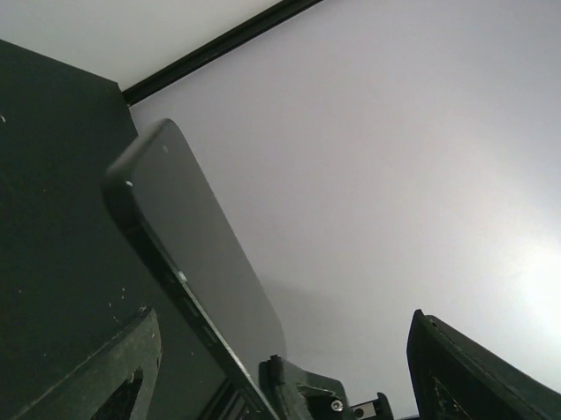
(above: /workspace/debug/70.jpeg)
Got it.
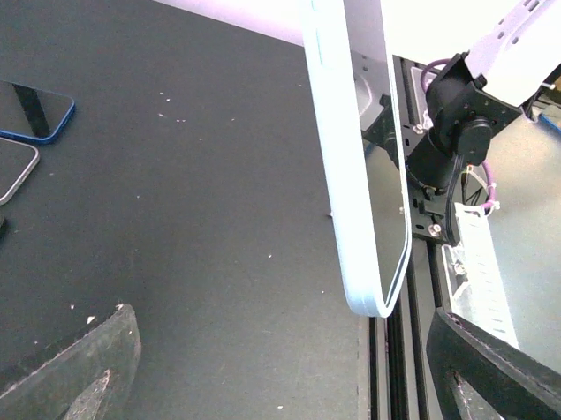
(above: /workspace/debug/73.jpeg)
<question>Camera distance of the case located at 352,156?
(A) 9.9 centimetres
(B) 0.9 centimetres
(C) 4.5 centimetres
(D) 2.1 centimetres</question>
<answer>A</answer>
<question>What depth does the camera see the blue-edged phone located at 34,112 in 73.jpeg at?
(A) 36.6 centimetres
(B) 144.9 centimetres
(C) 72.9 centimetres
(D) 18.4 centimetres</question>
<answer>A</answer>
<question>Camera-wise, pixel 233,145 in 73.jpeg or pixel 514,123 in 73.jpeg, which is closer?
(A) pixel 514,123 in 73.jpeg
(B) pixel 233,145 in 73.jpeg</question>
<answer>B</answer>
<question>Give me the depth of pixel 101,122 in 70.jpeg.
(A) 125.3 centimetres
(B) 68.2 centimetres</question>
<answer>B</answer>
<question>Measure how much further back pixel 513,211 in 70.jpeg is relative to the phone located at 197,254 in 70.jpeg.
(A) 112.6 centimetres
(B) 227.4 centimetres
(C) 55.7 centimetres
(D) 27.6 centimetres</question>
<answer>C</answer>
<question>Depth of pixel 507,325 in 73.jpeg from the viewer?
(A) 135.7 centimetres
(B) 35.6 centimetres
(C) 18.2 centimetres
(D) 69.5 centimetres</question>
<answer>B</answer>
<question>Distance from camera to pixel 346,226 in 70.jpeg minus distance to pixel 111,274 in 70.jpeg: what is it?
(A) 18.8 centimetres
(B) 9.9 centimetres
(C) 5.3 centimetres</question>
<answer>A</answer>
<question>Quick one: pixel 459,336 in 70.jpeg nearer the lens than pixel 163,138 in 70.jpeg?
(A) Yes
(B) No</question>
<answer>A</answer>
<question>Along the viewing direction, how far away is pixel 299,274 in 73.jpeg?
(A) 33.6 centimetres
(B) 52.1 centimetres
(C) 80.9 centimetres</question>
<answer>A</answer>
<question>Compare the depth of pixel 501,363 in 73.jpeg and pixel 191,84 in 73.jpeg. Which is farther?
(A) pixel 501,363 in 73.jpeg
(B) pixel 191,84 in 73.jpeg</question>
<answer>B</answer>
